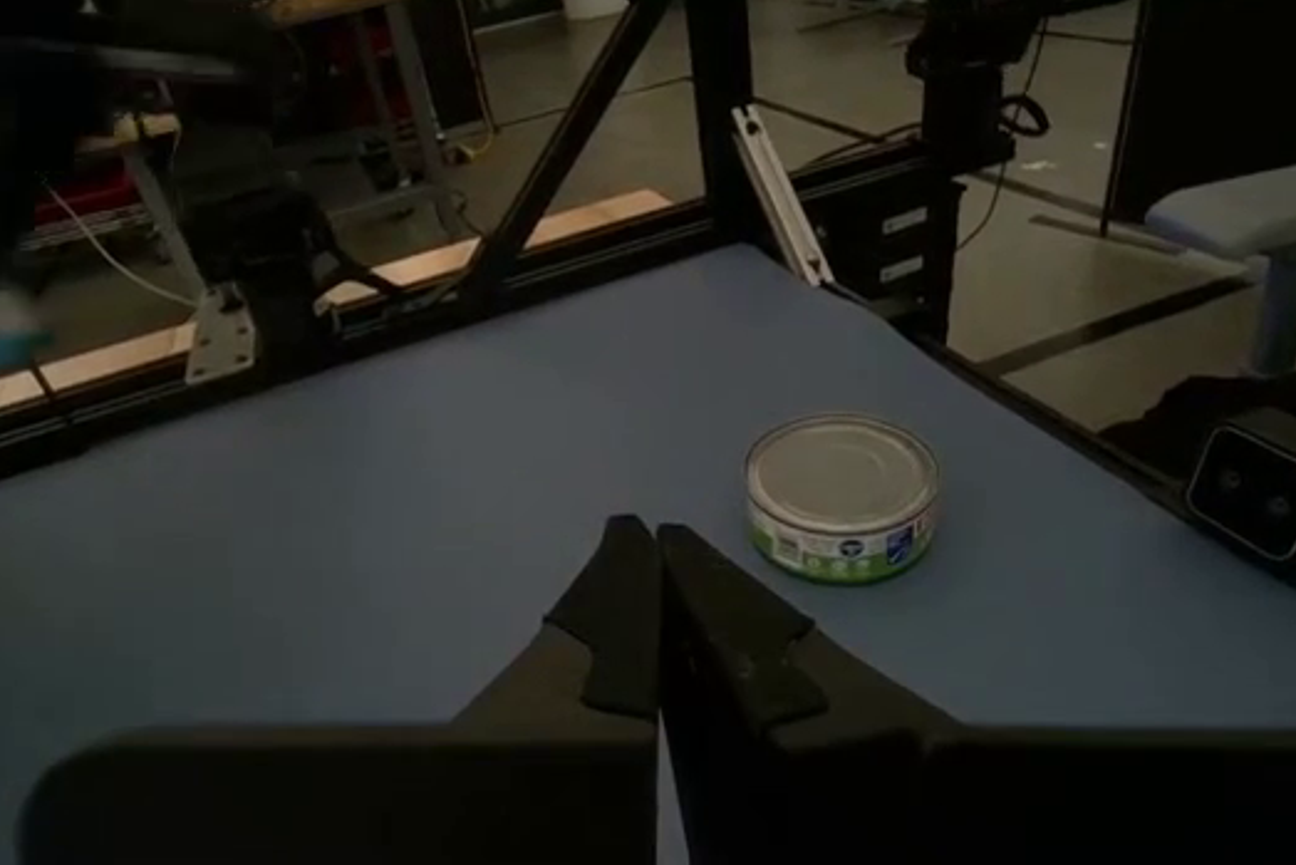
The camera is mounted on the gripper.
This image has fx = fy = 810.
**Question:** The green-sided tin located at (841,469) — how wide is it in reality?
**Answer:** 3.0 in

